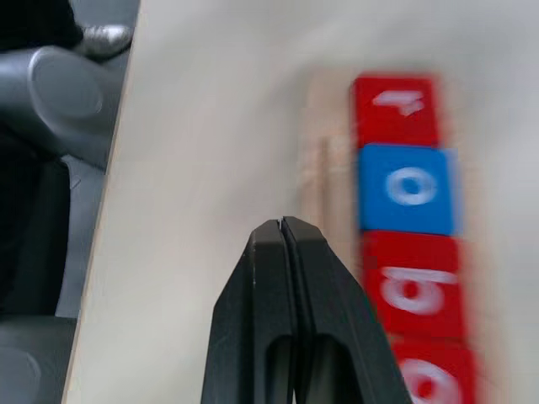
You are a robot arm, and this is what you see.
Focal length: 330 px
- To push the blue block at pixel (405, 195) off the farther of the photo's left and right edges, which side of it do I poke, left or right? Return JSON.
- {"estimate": "right"}
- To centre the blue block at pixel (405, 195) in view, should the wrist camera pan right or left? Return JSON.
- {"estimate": "right"}
